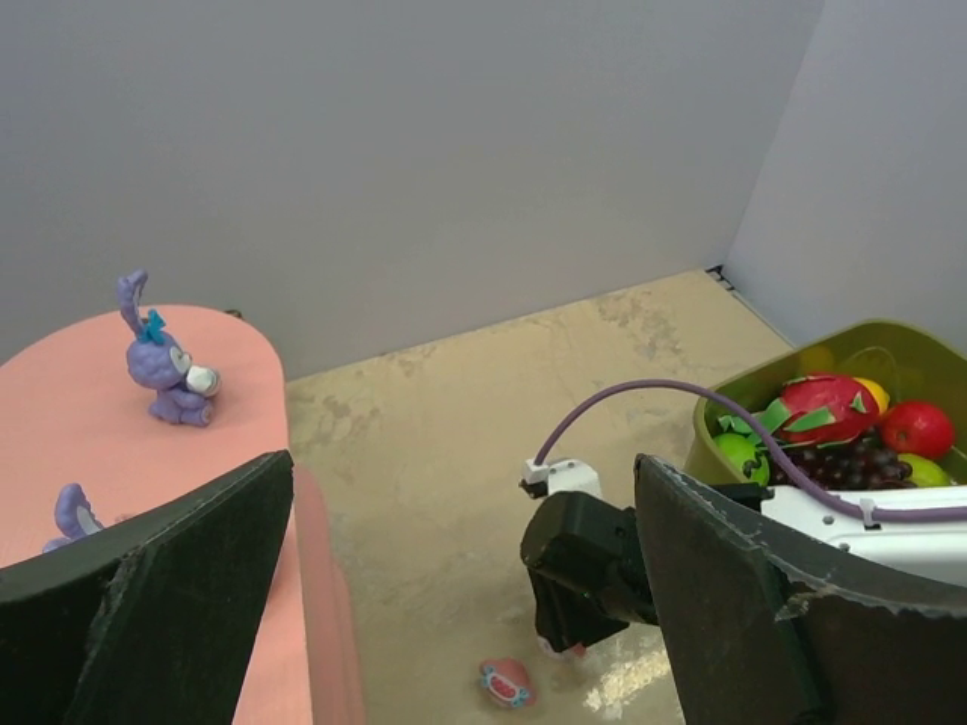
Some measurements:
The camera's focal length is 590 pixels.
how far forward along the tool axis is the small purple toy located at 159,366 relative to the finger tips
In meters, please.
0.132 m

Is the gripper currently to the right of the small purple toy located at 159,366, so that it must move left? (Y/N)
Y

